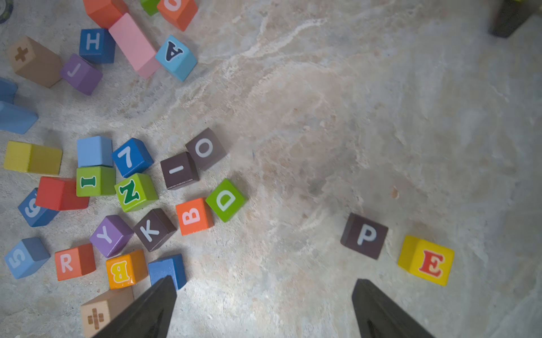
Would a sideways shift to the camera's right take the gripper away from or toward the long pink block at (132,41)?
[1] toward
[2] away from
2

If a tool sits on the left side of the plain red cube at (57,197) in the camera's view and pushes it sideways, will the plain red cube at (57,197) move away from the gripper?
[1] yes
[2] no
2

